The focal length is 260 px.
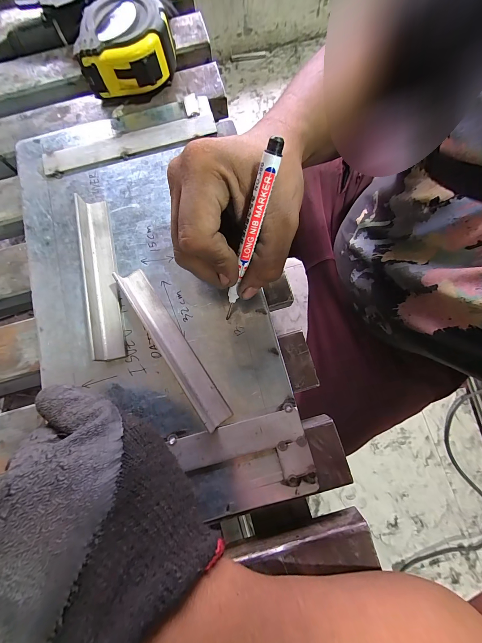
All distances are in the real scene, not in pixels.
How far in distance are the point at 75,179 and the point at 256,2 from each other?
1442 mm

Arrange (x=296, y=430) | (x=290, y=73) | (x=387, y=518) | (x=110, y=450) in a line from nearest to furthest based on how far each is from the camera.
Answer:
(x=110, y=450) < (x=296, y=430) < (x=387, y=518) < (x=290, y=73)

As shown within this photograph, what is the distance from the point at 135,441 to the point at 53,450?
41 mm

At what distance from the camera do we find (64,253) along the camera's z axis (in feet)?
0.79

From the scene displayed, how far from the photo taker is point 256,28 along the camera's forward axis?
1196 millimetres

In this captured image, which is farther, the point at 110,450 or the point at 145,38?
the point at 145,38

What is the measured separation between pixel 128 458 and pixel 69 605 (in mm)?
56

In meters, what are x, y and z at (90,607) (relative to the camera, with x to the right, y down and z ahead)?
(-0.062, 0.118, 0.107)

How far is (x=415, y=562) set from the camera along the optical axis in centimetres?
90.5

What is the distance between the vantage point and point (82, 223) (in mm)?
231

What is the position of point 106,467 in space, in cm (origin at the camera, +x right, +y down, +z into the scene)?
(-6.9, 7.5, 13.3)

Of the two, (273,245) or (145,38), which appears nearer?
(273,245)

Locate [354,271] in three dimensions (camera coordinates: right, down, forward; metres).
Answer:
(0.191, -0.084, 0.438)

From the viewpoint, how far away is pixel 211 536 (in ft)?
0.44

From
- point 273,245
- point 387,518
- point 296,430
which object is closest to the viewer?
point 273,245

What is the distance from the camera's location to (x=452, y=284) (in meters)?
0.24

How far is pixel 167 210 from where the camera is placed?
0.24 metres

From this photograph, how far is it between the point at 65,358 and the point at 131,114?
25.5 centimetres

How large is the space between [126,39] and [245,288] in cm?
25.4

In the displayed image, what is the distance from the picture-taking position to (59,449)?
137 millimetres

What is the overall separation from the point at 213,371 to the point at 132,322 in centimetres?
8.4

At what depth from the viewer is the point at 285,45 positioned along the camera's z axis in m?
1.26

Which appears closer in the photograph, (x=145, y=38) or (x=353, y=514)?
(x=353, y=514)
